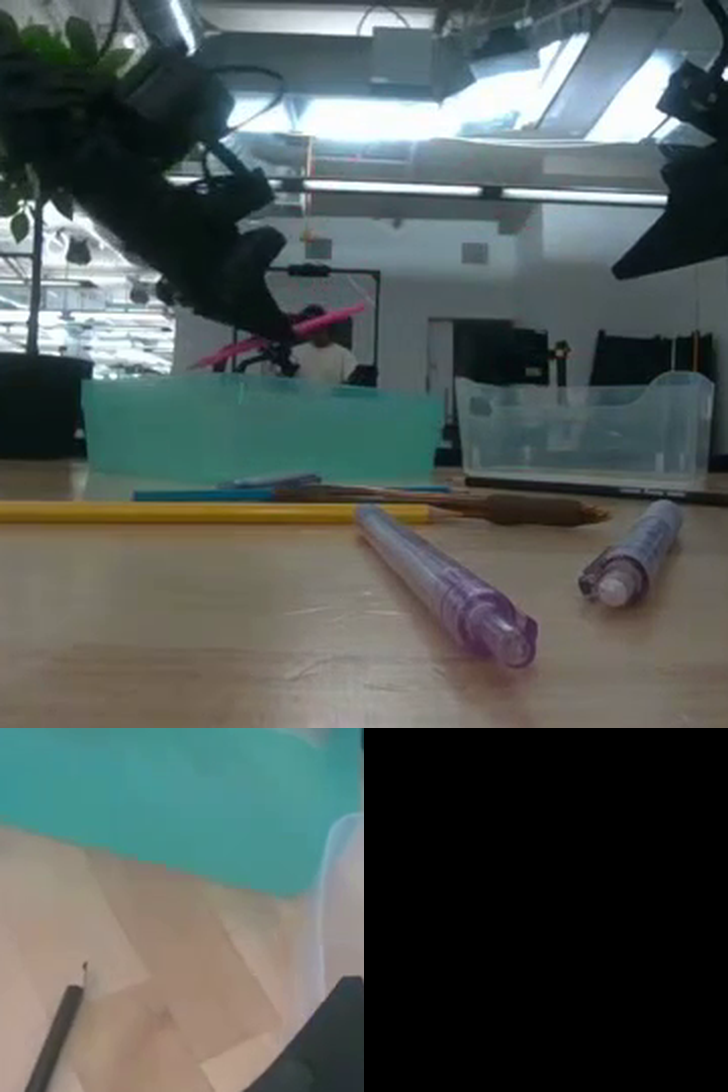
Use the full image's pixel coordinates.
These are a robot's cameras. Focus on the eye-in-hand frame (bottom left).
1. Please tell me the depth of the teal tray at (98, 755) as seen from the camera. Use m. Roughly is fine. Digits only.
0.28
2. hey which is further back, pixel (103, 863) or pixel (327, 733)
pixel (327, 733)
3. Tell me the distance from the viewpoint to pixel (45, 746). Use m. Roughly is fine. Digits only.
0.28
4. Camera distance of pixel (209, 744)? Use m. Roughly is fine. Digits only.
0.41
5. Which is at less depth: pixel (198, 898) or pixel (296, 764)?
pixel (198, 898)
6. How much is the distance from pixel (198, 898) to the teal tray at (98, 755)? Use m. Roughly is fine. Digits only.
0.09
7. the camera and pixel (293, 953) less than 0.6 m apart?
Yes
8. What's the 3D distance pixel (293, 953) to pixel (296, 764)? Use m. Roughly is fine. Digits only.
0.17
